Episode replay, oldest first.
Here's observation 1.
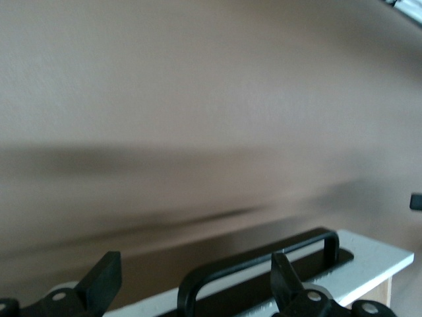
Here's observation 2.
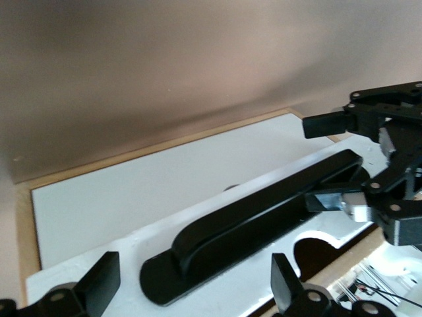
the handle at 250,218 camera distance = 16.5 centimetres
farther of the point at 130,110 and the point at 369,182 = The point at 130,110
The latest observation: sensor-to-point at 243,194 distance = 20.0 centimetres
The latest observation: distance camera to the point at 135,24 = 20.5 centimetres
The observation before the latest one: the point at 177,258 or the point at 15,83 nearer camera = The point at 15,83
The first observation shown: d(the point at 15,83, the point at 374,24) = 61.1 centimetres
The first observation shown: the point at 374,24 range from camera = 51.0 centimetres
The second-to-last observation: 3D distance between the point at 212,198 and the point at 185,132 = 9.9 centimetres
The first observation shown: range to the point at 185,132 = 31.5 centimetres
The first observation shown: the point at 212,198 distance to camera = 35.1 centimetres
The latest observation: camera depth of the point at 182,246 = 15.5 centimetres
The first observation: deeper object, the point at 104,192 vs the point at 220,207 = The point at 220,207
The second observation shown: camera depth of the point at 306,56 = 34.3 centimetres
